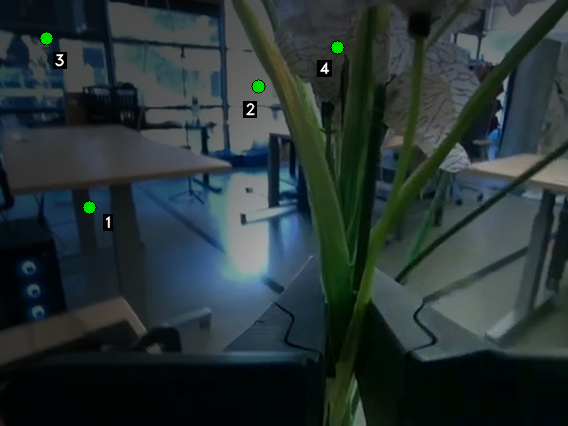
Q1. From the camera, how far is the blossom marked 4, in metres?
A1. 0.08

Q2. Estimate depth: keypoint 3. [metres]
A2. 3.78

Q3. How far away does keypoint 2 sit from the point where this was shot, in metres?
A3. 5.06

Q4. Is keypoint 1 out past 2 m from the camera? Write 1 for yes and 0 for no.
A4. 1

